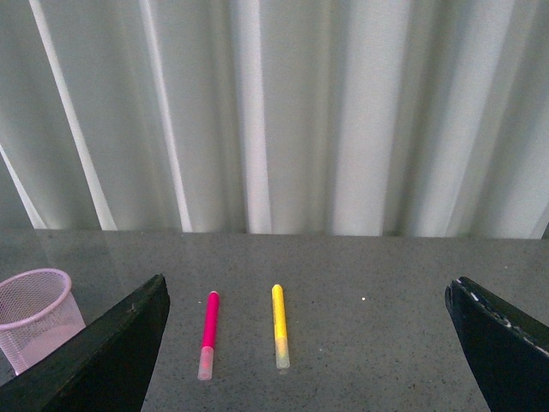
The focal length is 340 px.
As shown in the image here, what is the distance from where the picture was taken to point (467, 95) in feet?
1.65

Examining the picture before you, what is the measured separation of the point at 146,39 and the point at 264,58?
185 mm

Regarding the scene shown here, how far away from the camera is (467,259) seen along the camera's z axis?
1.899 ft

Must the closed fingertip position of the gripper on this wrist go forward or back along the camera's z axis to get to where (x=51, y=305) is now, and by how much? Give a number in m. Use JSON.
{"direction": "forward", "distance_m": 0.242}

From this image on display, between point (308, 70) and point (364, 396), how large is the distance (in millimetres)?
447

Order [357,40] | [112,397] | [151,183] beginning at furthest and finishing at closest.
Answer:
[151,183], [357,40], [112,397]

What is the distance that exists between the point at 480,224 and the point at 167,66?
2.076 feet

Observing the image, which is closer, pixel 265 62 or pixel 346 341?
pixel 346 341

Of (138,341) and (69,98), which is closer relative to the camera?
(138,341)

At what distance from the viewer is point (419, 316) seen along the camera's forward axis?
46.7 centimetres

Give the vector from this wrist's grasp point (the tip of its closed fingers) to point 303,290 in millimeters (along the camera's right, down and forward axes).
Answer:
(35, 99, 415)

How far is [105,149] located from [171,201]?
0.509 ft

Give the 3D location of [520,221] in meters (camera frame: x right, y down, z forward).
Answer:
(0.447, 0.021, 0.616)

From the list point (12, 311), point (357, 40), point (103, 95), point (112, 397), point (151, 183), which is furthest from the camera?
point (151, 183)

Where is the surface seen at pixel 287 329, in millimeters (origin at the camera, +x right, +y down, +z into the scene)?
(17, 157, 451)

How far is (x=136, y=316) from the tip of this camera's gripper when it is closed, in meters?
0.04

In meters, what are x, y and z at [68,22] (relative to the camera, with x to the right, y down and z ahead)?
(-0.295, -0.267, 0.482)

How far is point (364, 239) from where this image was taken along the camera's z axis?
2.090 ft

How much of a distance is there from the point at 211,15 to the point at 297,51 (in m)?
0.14

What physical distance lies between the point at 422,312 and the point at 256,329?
0.758ft

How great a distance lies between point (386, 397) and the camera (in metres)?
0.37

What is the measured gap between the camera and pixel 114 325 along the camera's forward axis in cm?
7.6

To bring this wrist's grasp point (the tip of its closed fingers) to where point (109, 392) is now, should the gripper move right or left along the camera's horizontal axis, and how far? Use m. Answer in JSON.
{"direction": "left", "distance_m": 0.043}

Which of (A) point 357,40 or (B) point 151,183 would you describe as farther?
(B) point 151,183

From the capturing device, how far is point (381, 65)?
0.49 metres

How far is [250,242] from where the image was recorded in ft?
2.08

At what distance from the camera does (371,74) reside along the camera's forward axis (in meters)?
0.50
